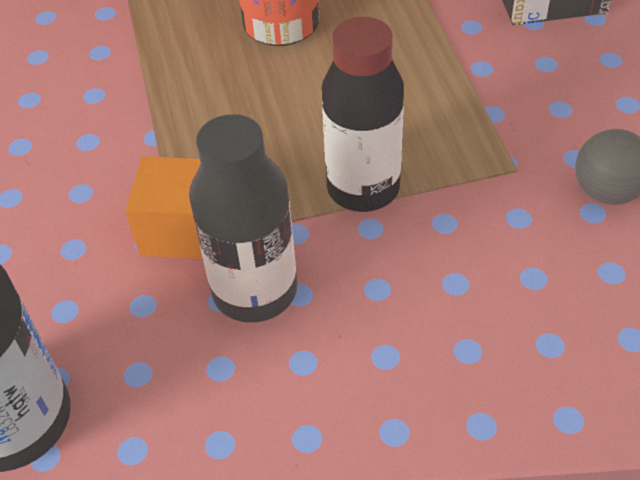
What's the distance from my viewpoint to pixel <295, 210>? Round it. Tell me briefly. -> Close to 54 centimeters.
What is the distance between the camera and the ball at <610, 167>? Round it. Tell me briefly. -> Depth: 50 centimeters.
How far is the bottle at <363, 116> from where the picture was taken? Round it. Tell me briefly. -> Looks like 47 centimeters.
